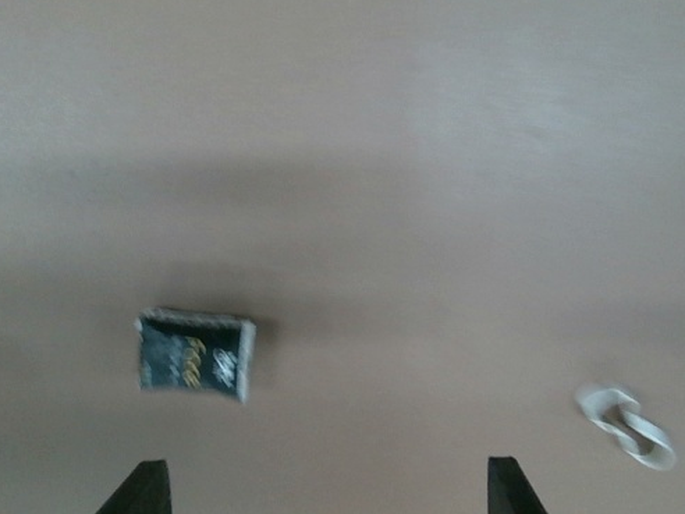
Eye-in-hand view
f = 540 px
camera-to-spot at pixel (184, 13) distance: 34 centimetres.
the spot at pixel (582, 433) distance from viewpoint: 38 centimetres.
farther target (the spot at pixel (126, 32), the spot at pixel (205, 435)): The spot at pixel (205, 435).
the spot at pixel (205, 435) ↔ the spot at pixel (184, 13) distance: 29 centimetres.
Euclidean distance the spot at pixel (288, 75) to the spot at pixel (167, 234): 13 centimetres.
